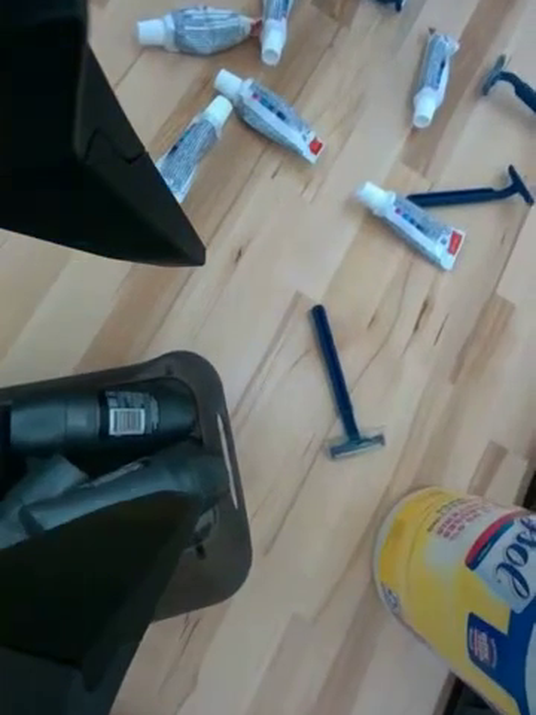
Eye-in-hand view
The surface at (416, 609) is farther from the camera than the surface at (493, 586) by 59 mm.
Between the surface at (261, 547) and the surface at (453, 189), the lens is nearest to the surface at (261, 547).
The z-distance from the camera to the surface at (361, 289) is 386 mm.
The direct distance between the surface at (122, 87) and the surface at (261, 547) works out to 359 mm.
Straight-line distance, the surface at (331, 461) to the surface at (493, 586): 144 mm.
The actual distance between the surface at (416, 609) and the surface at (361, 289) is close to 226 mm.
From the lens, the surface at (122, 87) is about 358 mm away.
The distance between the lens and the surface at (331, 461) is 367 mm.
